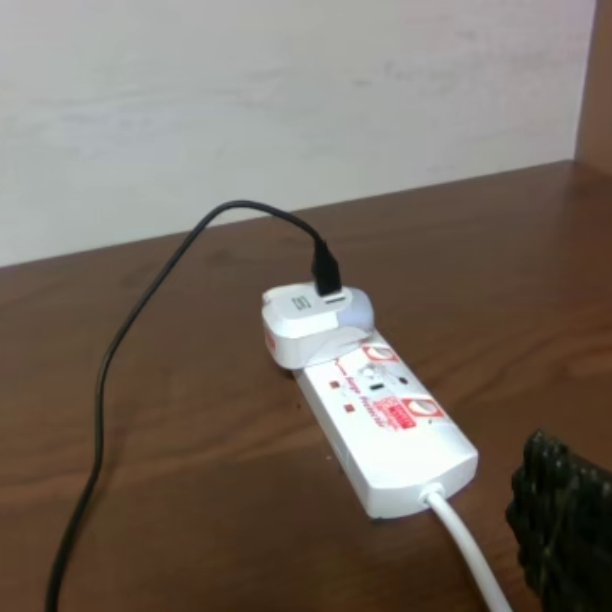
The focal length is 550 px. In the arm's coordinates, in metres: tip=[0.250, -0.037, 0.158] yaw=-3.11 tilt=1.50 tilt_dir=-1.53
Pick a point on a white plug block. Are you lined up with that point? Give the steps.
White plug block: pixel (403, 451)
Where the gripper would land if lowered straight down: below the picture
Error right in the picture ~ 0.070 m
Error up in the picture ~ 0.144 m
Picture right, in the arm's axes = (cos(yaw), sin(yaw)) = (cos(-3.11), sin(-3.11)) = (-1.000, -0.032)
Picture up, in the arm's axes = (-sin(yaw), cos(yaw)) = (0.032, -1.000)
Move = error right * picture right + error up * picture up = 0.070 * (-1.000, -0.032) + 0.144 * (0.032, -1.000) = (-0.065, -0.146) m
Target = tip + move = (0.250, -0.037) + (-0.065, -0.146) = (0.185, -0.183) m
Distance to move = sqrt((-0.065)**2 + (-0.146)**2) = 0.160 m
Lined up (within 0.02 m)? 0.160 >= 0.02, so no
